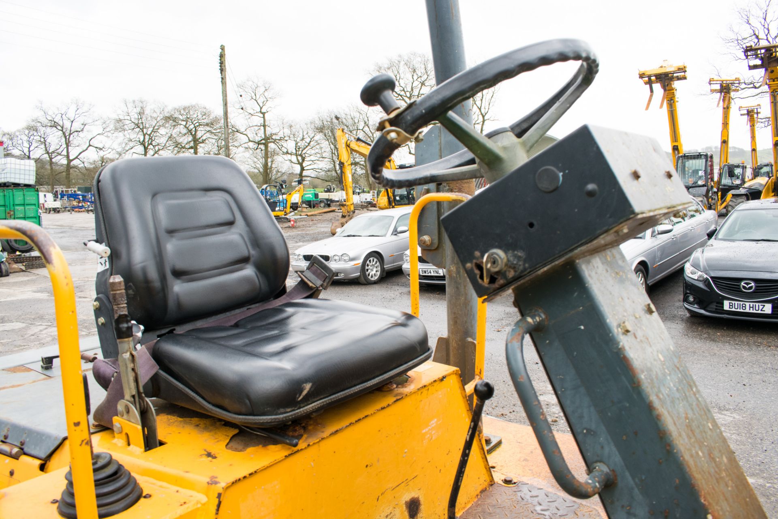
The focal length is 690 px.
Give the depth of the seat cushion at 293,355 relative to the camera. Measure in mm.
1256 mm
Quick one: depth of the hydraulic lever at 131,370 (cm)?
115.9 cm
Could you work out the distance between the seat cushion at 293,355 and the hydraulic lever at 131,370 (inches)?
10.8 in
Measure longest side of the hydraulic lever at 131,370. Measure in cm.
30.0 cm
